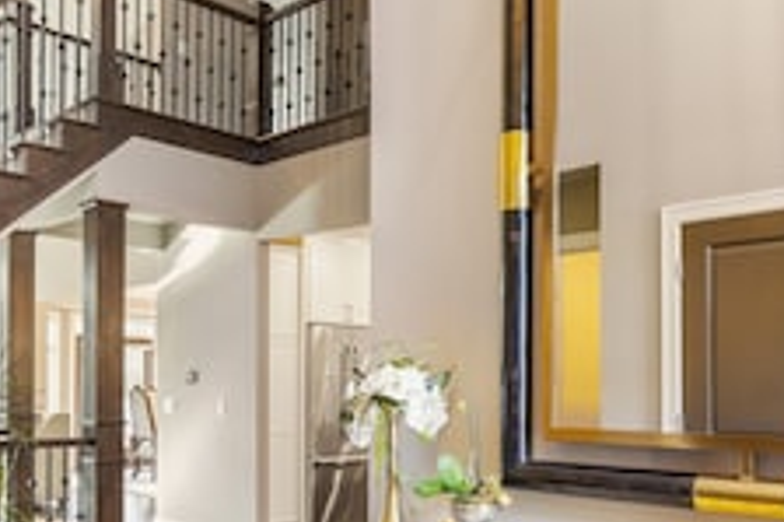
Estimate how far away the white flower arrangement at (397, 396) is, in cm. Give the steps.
Endpoints: (342, 406), (452, 406)
True size ≈ 26.8 cm
Size in pixels = 452 - 342 = 110 px
Focal length ≈ 870 px
Depth = focal length × true size / size in pixels = 870 × 26.8 / 110 = 212.0 cm
